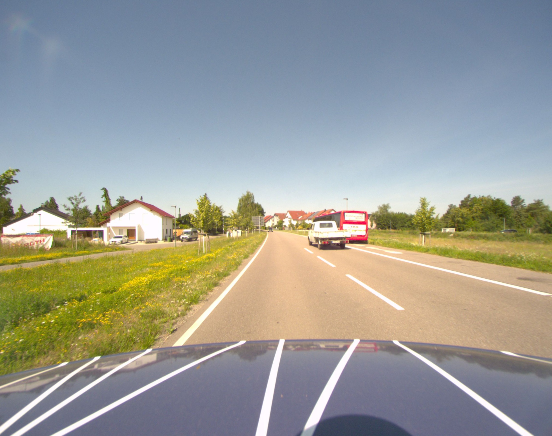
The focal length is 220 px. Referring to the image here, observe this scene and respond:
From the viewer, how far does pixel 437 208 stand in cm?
1625

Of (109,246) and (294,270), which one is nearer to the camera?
(294,270)

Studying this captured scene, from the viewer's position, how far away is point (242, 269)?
9016 millimetres

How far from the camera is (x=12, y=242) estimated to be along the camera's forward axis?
836 inches

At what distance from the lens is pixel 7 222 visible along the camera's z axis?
200 ft

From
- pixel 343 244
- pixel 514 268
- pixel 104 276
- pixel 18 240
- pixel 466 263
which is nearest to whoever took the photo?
pixel 514 268

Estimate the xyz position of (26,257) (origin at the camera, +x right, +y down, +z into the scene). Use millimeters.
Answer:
(-20301, 3241, 18549)

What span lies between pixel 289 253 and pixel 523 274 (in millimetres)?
10052

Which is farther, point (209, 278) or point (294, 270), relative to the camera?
point (294, 270)

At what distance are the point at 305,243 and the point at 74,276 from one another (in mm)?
16456

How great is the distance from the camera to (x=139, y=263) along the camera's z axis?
1341cm

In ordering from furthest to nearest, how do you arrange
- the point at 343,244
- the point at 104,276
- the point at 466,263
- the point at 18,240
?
1. the point at 18,240
2. the point at 343,244
3. the point at 104,276
4. the point at 466,263

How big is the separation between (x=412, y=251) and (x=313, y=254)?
6722 mm

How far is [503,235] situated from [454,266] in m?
60.5

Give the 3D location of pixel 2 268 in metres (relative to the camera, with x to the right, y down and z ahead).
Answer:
(-16.40, 3.02, 13.65)

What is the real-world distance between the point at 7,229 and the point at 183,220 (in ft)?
137

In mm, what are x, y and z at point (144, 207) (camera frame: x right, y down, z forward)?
(-26256, -1920, 45360)

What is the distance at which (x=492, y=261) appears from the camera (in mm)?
9075

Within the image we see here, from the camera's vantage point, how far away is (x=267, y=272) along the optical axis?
8.23 m

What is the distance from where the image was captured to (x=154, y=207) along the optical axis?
161 ft

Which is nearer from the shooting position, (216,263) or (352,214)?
(216,263)

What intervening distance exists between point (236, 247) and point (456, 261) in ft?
46.3

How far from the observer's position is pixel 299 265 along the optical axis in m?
9.57
